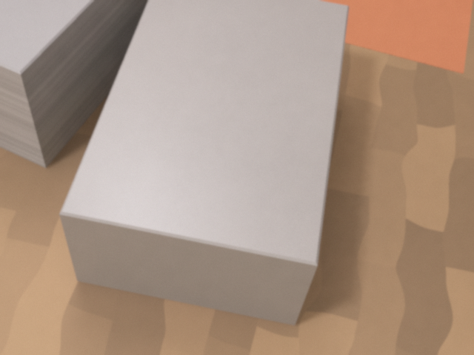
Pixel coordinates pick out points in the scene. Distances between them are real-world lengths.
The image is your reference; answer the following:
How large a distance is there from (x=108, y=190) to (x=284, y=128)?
2.69 inches

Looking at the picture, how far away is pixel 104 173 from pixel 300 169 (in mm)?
68

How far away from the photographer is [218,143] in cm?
23.2

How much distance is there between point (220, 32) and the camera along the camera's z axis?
0.267 metres

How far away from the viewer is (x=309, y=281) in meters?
0.216

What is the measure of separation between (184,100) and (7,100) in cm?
7.0

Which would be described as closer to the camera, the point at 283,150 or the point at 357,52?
the point at 283,150

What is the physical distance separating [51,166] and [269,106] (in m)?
0.102

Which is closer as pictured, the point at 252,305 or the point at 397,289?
the point at 252,305

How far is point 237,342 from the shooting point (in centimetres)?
24.1

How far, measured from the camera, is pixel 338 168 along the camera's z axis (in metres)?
0.293

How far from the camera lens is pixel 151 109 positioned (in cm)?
23.9

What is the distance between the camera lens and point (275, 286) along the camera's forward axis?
0.223m

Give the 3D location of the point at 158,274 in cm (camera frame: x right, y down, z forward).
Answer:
(-2.8, 3.5, 23.2)

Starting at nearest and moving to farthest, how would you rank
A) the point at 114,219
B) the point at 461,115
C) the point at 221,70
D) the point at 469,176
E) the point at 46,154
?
1. the point at 114,219
2. the point at 221,70
3. the point at 46,154
4. the point at 469,176
5. the point at 461,115

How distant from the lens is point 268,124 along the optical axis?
23.9 centimetres

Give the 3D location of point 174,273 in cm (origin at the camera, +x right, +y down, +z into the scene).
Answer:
(-2.2, 3.4, 22.9)
